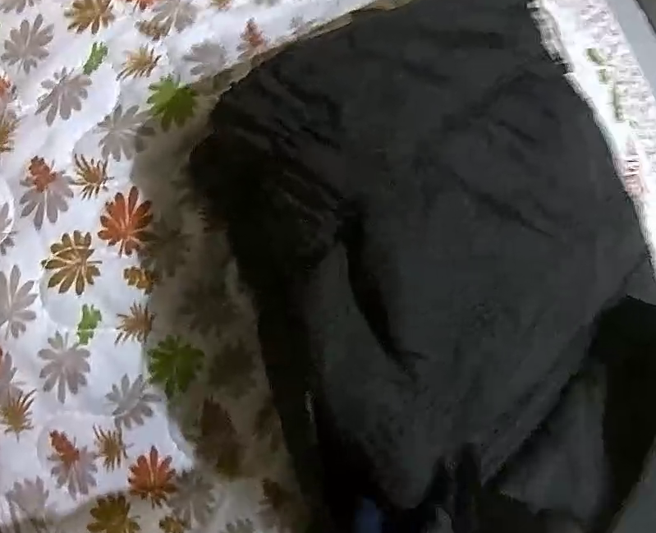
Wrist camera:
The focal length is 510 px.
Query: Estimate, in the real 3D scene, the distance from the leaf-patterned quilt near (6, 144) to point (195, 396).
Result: 0.078 m.
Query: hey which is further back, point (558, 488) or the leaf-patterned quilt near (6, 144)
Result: Point (558, 488).
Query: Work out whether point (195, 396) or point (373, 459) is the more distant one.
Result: Point (195, 396).
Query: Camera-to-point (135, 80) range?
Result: 0.113 m.
